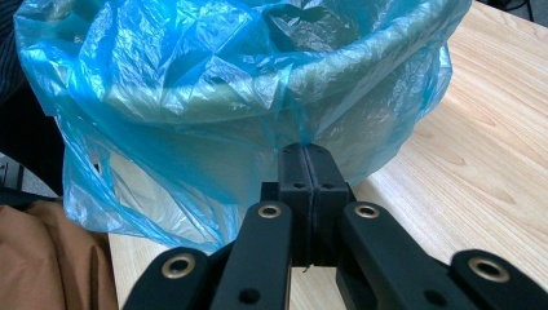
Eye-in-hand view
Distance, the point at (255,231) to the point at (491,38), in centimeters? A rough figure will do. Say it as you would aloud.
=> Forty-seven centimetres.
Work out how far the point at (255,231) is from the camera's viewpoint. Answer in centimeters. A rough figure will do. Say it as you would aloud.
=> Six centimetres.
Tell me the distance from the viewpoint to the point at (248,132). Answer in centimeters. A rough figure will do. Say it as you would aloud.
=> Ten centimetres.
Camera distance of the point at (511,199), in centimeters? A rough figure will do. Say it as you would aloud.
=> Twenty-five centimetres.
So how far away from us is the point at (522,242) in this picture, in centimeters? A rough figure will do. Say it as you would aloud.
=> Twenty-three centimetres.
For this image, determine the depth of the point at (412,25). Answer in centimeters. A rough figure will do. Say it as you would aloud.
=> Ten centimetres.
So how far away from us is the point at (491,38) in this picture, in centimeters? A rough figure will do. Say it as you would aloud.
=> Thirty-eight centimetres.
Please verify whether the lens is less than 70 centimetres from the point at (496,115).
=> Yes.
